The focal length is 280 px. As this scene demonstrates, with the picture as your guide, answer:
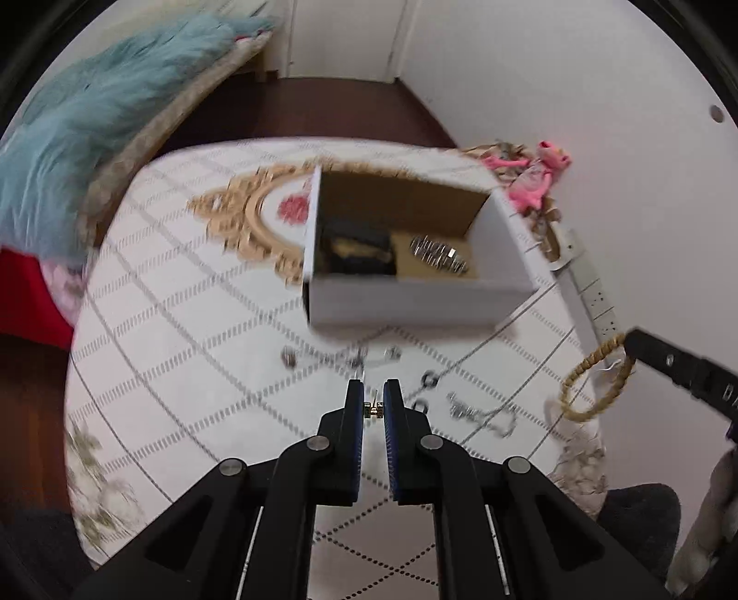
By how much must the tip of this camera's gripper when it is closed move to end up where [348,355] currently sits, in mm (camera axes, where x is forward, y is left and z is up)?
(91, 18, 2)

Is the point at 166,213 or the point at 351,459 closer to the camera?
the point at 351,459

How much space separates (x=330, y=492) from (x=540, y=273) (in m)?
0.352

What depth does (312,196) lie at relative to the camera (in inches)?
7.77

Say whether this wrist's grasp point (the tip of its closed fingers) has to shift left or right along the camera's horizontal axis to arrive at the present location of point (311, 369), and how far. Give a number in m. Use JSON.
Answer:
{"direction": "left", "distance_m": 0.045}

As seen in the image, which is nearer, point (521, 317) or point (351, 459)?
point (351, 459)

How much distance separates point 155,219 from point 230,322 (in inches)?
7.20

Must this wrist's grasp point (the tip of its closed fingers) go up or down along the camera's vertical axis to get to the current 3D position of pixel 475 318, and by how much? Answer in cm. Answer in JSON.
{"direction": "up", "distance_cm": 3.0}

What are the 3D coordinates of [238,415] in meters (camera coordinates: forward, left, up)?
(0.183, 0.097, -0.075)

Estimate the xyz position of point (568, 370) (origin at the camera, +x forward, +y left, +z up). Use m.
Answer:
(0.254, -0.220, -0.063)

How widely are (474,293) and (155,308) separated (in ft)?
0.895

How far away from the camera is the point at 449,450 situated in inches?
2.90

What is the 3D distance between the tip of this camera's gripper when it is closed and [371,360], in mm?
94

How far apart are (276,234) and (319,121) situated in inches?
53.22

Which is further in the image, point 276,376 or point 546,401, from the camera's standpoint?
point 546,401

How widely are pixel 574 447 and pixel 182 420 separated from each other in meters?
0.362

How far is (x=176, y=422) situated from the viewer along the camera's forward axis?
168mm

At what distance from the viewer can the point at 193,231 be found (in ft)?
0.819

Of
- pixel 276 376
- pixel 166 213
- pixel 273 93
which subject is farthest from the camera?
pixel 273 93

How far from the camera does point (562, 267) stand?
2.314 ft

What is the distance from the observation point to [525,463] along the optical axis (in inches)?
2.55

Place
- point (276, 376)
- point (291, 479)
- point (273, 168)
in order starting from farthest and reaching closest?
1. point (273, 168)
2. point (276, 376)
3. point (291, 479)

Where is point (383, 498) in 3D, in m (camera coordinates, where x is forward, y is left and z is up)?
(0.174, -0.009, -0.134)

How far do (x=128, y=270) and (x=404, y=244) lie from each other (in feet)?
0.976

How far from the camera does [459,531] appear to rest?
46 millimetres

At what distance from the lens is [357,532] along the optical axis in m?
0.159

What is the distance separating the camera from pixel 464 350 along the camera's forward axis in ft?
0.799
